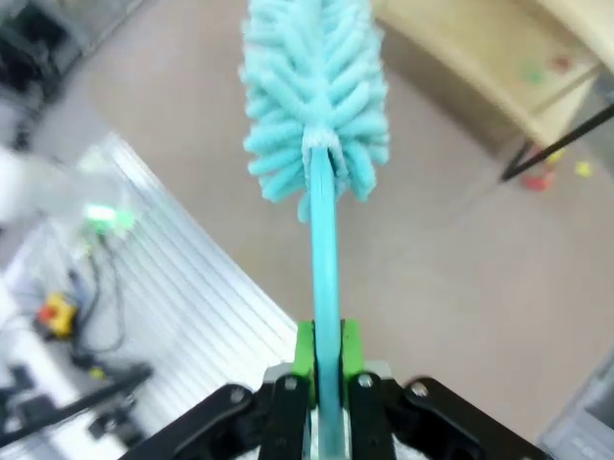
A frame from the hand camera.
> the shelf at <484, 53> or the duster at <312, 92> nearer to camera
The closer one is the duster.
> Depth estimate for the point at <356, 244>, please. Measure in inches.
Close to 20.8 in.
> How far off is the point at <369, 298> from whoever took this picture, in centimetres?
That's 51.9 cm.
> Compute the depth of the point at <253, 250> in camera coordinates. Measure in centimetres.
54.6 cm.
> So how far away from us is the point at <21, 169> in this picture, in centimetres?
The camera is 41.7 cm from the point at <21, 169>.
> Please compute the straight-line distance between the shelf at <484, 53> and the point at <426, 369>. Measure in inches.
About 18.2 in, straight-line.
